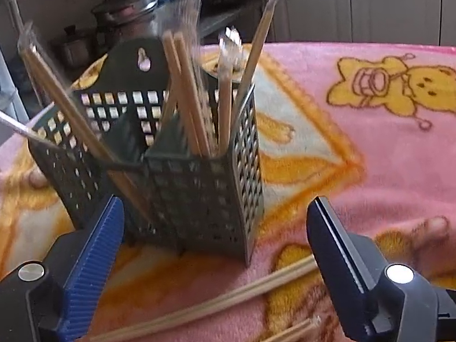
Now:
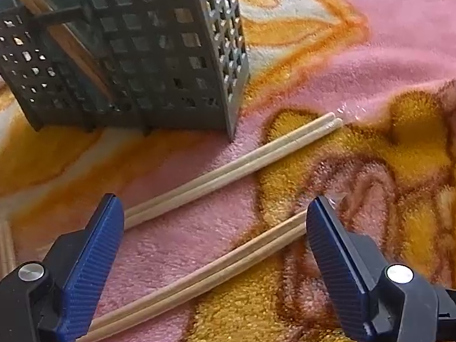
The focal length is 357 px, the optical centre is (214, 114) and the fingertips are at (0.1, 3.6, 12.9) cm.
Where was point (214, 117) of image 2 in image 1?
[235, 249]
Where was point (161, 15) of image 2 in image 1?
[203, 181]
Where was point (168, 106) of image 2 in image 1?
[199, 237]
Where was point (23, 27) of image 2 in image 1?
[84, 164]
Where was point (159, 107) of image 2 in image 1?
[192, 237]
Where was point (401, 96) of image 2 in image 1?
[382, 235]
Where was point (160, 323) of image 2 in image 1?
out of view
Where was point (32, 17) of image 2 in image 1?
[94, 160]
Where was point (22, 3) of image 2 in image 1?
[85, 147]
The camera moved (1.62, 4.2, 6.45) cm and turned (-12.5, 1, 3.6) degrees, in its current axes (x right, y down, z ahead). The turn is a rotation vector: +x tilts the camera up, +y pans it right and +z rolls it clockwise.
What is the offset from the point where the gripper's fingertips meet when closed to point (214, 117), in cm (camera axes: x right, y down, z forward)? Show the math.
Match in image 1: (235, 249)
Lens distortion: too large to triangulate
Depth ~ 21.0 cm
Right of the camera = (x - centre x) * depth / focal length = (214 - 214) * 21.0 / 357 = 0.0 cm
Down from the camera = (y - centre y) * depth / focal length = (117 - 114) * 21.0 / 357 = 0.2 cm
From the fingertips = (right, down, depth) - fingertips = (0.0, 0.2, 21.0) - (0.1, 3.6, 12.9) = (-0.1, -3.4, 8.1) cm
If I closed now, would that point be between the fingertips? no
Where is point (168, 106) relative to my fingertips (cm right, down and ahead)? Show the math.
Match in image 1: (199, 237)
Lens distortion: too large to triangulate
Depth ~ 21.3 cm
Right of the camera = (x - centre x) * depth / focal length = (168 - 214) * 21.3 / 357 = -2.7 cm
Down from the camera = (y - centre y) * depth / focal length = (106 - 114) * 21.3 / 357 = -0.5 cm
From the fingertips = (right, down, depth) - fingertips = (-2.7, -0.5, 21.3) - (0.1, 3.6, 12.9) = (-2.8, -4.1, 8.4) cm
If I closed now, would that point be between the fingertips? no
